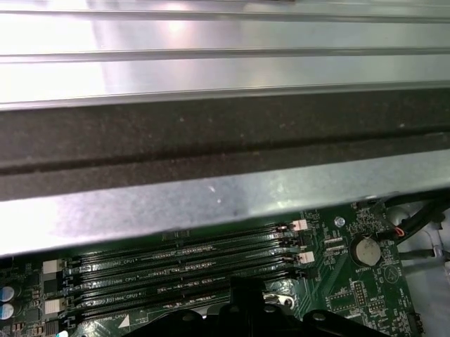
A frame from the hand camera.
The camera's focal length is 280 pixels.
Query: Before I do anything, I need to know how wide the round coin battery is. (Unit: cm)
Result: around 2.2 centimeters
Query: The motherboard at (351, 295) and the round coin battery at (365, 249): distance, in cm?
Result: around 3.4 centimeters
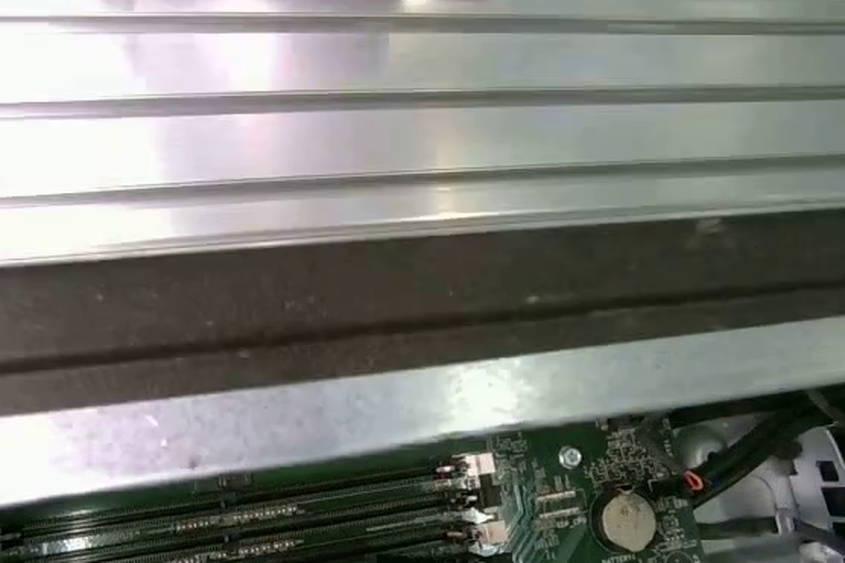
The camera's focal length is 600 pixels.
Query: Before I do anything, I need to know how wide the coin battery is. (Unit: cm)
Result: around 2.3 centimeters
